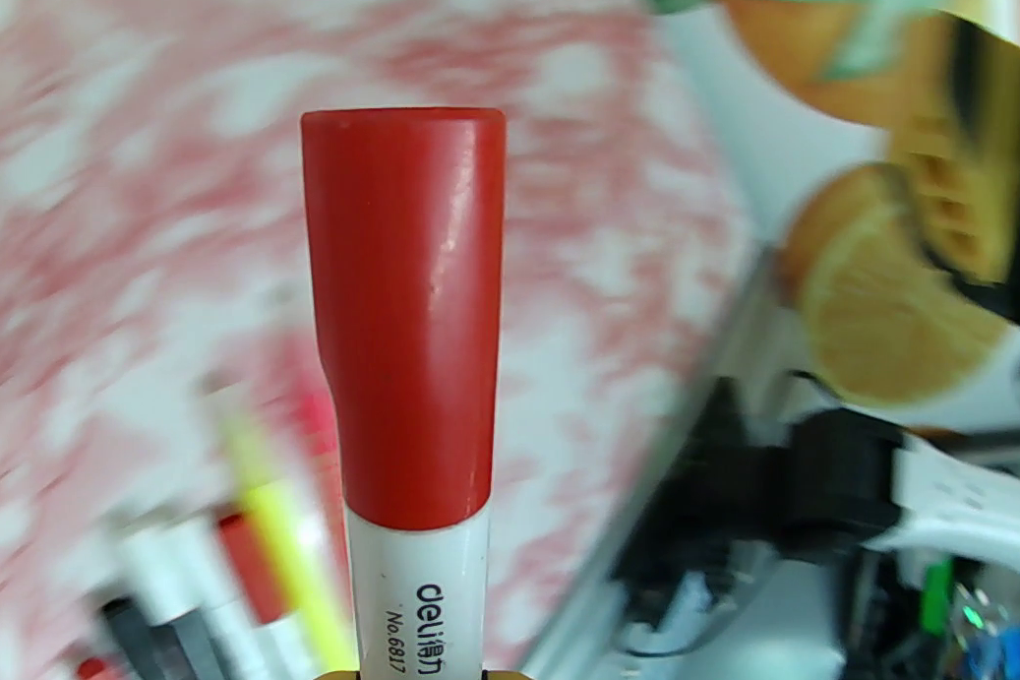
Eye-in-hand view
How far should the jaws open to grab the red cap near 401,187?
1.6 cm
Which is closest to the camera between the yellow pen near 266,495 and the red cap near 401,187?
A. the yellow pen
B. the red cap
B
